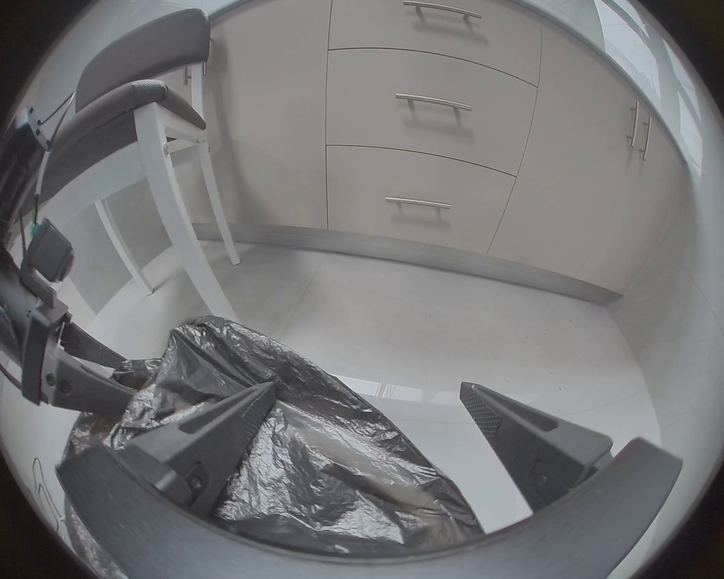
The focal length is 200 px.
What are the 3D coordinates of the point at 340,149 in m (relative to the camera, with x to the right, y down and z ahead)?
(-0.051, -0.321, 0.386)

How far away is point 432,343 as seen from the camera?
0.403 meters

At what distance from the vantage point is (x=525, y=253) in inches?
17.97

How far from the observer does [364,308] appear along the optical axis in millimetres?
471

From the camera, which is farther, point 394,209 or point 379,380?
point 394,209

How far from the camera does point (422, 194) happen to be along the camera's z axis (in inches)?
16.77

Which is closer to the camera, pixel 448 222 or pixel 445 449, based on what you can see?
pixel 445 449

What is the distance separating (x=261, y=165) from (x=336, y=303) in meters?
0.422

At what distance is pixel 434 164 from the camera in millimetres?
373

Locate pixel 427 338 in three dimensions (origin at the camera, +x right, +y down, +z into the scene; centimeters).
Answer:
(14.3, 10.8, 41.3)

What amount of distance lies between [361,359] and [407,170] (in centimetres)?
42.1

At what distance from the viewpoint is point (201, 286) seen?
0.716ft

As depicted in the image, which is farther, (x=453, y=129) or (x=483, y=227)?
(x=483, y=227)

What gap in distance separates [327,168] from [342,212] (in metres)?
0.119

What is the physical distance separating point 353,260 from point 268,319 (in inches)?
12.66

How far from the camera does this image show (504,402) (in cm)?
6.2

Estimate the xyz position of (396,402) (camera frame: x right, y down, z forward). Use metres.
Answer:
(0.058, 0.196, 0.309)

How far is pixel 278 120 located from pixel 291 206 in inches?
8.98

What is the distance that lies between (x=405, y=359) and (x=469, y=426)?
0.174 meters

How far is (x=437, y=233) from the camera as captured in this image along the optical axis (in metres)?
0.483

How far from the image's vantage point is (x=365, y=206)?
1.549ft
